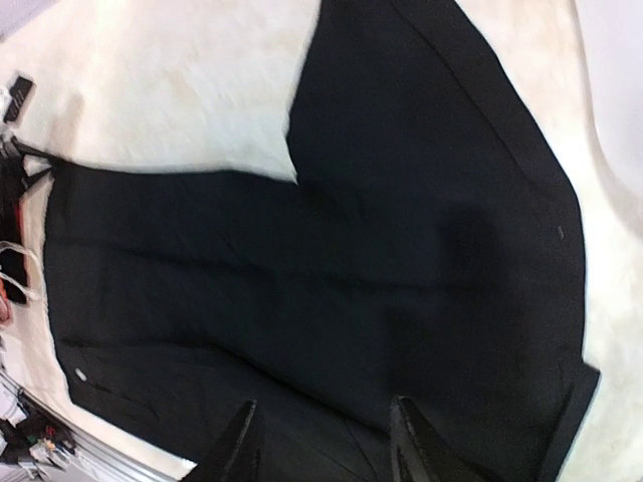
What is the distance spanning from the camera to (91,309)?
349mm

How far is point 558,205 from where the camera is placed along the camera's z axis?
21.8 cm

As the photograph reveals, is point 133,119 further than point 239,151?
Yes

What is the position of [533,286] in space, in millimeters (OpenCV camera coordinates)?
(161, 36, 226)

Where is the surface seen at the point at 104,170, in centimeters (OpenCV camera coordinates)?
(-24.3, -7.8, 32.4)

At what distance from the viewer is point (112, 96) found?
313mm

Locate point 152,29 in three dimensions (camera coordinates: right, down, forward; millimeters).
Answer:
(-185, -228, 291)

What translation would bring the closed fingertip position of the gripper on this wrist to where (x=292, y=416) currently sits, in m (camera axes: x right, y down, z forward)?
(-0.029, 0.109, 0.193)

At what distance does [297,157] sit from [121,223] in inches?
8.21

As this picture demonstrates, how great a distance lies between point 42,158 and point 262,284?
0.308 metres

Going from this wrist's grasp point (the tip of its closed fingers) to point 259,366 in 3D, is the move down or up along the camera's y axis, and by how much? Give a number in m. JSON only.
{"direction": "down", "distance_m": 0.060}

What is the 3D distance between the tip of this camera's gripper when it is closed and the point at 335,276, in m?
0.173

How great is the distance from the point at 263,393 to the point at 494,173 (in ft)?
0.885

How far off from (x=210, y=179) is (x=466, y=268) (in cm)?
22.3

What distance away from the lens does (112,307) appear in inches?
13.26

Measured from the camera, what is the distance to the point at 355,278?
26.1 centimetres

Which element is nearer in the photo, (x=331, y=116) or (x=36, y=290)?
(x=331, y=116)

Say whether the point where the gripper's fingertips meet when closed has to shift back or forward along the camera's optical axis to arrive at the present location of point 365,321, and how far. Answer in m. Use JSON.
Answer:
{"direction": "forward", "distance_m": 0.168}

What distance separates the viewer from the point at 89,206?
1.100 feet

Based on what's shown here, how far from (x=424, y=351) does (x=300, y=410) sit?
124mm

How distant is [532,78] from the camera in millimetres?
213

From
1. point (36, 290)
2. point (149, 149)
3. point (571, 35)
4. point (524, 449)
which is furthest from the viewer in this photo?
point (36, 290)

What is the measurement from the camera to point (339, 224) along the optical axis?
0.262m

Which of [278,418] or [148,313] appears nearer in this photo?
[278,418]

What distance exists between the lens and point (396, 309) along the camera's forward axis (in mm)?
255

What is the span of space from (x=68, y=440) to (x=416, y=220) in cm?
67.1

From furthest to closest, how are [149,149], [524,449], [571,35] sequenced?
1. [149,149]
2. [524,449]
3. [571,35]
